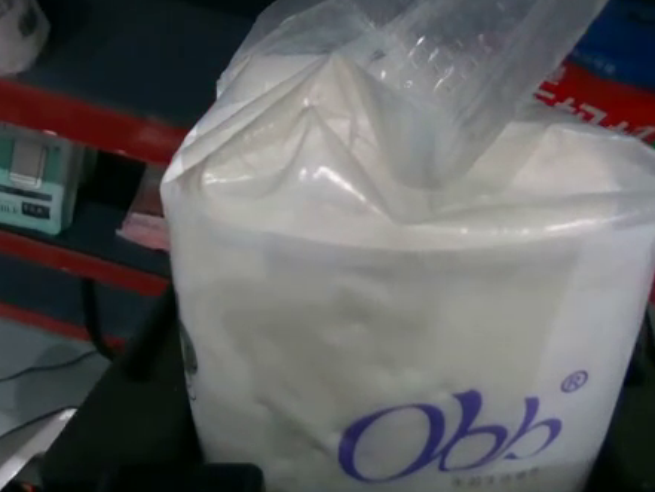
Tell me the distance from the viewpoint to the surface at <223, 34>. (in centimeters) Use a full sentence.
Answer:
From the lens, the surface at <223, 34> is about 45.2 cm away.
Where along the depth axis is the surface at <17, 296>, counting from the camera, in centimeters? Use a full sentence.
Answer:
Measured from the camera, the surface at <17, 296> is 118.3 cm away.
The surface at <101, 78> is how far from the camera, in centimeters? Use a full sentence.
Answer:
The picture puts the surface at <101, 78> at a depth of 42.1 cm.
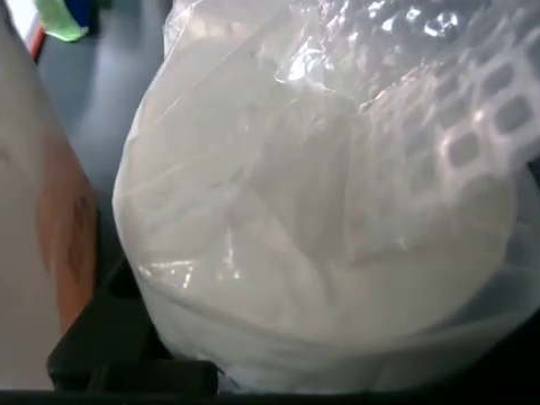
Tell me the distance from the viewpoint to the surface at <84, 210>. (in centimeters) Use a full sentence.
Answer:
From the lens, the surface at <84, 210> is about 20.1 cm away.
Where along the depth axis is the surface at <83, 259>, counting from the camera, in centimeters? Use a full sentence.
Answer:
Measured from the camera, the surface at <83, 259> is 18.4 cm away.
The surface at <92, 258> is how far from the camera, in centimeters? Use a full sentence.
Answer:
The picture puts the surface at <92, 258> at a depth of 20.1 cm.
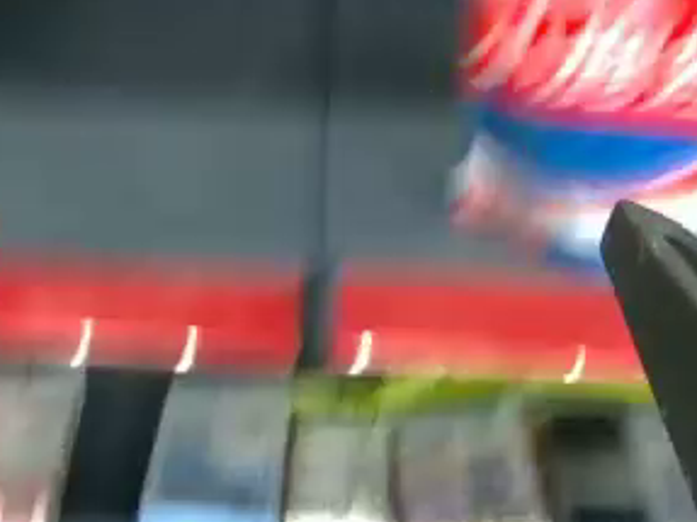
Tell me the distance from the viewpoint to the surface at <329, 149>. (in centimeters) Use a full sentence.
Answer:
From the lens, the surface at <329, 149> is about 44.0 cm away.
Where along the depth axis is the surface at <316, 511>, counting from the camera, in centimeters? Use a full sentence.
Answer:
Measured from the camera, the surface at <316, 511> is 69.2 cm away.
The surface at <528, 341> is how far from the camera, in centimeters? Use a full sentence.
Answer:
The picture puts the surface at <528, 341> at a depth of 35.6 cm.
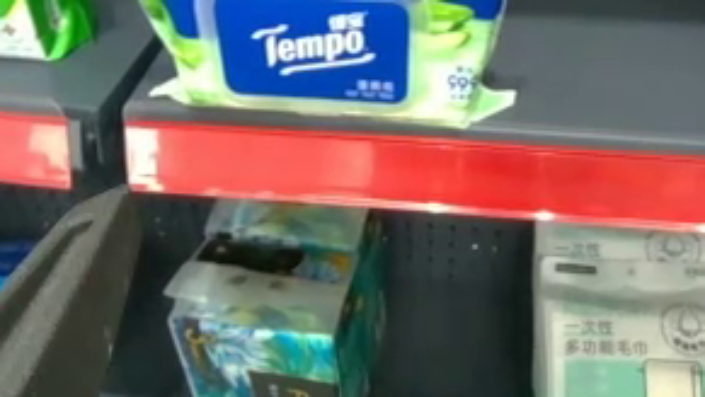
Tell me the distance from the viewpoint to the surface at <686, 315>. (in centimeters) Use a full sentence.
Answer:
From the lens, the surface at <686, 315> is about 68.7 cm away.
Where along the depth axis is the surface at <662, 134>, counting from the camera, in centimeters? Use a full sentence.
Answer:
Measured from the camera, the surface at <662, 134> is 40.9 cm away.
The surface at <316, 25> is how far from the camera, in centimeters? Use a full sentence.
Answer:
The picture puts the surface at <316, 25> at a depth of 39.3 cm.
